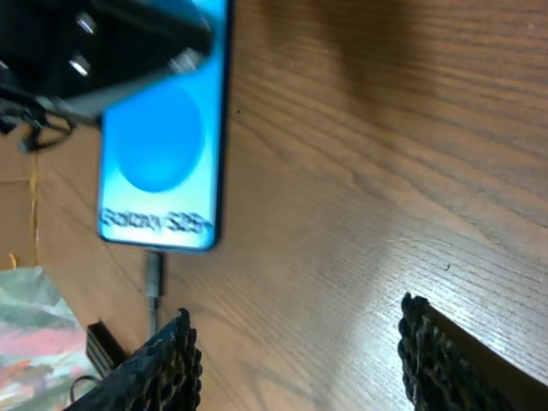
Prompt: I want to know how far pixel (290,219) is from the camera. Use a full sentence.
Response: The estimated depth of pixel (290,219) from the camera is 31.7 centimeters.

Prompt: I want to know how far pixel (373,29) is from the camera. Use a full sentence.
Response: The estimated depth of pixel (373,29) from the camera is 24.7 centimeters.

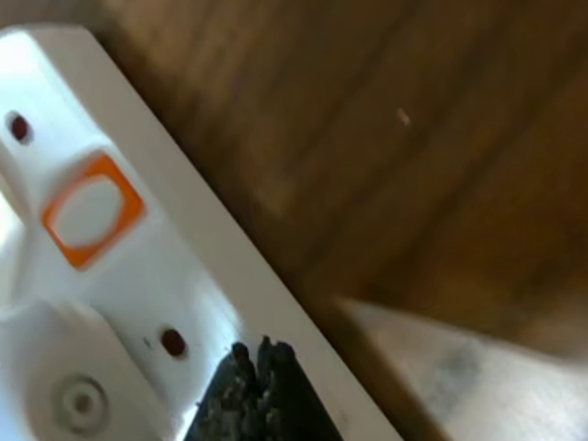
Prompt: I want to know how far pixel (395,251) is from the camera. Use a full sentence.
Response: The estimated depth of pixel (395,251) from the camera is 10.1 centimeters.

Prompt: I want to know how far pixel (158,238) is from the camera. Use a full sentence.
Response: The estimated depth of pixel (158,238) from the camera is 10.1 centimeters.

